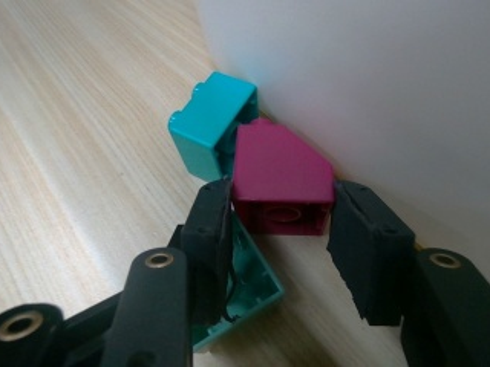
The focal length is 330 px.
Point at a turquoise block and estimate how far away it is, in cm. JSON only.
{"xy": [221, 107], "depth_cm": 11.1}
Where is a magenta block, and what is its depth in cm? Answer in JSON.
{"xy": [282, 194], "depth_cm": 9.5}
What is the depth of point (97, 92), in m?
0.171
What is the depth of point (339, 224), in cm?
9.0
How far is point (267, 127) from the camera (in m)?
0.116
